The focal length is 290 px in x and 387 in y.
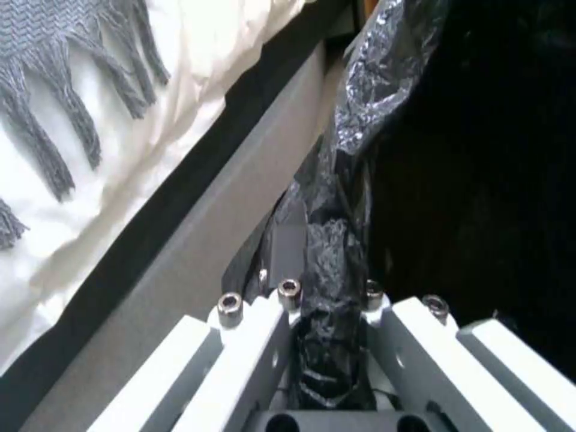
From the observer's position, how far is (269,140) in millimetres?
676

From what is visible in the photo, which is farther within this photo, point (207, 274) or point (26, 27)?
point (207, 274)

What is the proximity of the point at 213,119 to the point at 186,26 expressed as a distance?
124 millimetres

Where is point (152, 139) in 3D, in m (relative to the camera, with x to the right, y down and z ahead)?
(-0.191, -0.083, 0.402)

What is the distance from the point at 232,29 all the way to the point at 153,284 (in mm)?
344

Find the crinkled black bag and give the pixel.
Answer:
(336, 270)

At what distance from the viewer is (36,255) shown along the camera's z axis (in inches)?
10.44

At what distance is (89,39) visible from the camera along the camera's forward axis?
12.11 inches

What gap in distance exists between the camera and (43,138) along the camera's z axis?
26.9 centimetres

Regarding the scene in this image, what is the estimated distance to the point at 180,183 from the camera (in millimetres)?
488

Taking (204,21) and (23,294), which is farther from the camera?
(204,21)

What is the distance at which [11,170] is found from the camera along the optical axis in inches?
9.70

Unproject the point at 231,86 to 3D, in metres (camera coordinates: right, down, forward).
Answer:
(-0.115, -0.193, 0.564)

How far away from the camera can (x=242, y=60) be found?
22.07 inches

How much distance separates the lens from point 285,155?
2.423ft

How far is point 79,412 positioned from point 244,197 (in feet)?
1.217

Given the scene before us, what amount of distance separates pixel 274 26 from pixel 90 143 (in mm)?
461

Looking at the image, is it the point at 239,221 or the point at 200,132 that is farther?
the point at 239,221
